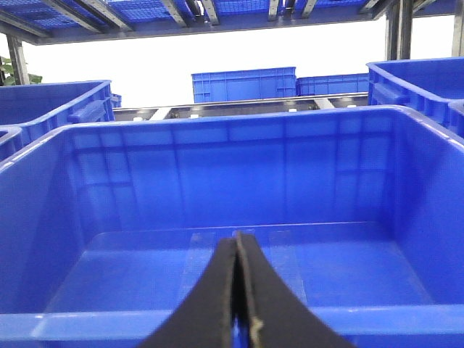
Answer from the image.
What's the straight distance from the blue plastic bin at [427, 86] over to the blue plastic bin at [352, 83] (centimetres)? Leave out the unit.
91.9
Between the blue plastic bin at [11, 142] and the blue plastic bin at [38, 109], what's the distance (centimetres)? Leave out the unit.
37.7
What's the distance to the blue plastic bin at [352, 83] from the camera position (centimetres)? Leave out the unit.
157.9
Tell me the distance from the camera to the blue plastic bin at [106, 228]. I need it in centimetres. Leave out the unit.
48.7
